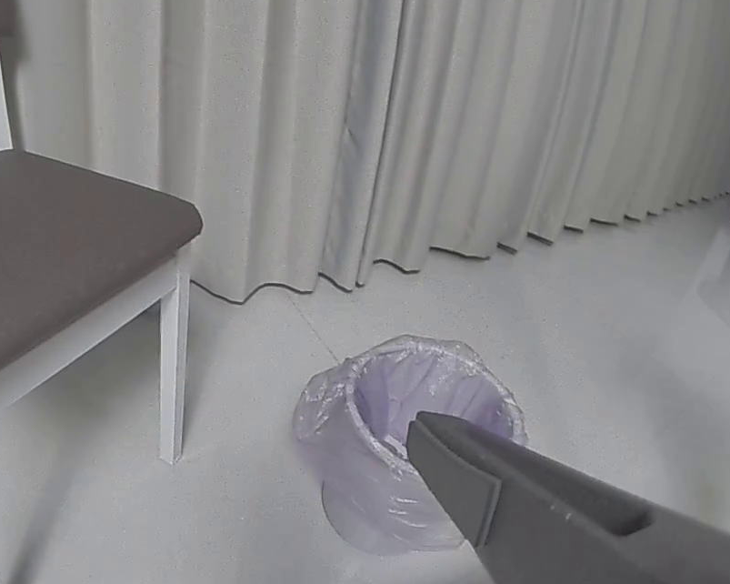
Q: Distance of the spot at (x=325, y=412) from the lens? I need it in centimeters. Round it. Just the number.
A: 60
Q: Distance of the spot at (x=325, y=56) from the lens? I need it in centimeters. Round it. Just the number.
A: 84
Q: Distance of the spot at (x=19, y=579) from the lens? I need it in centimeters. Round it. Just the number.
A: 46
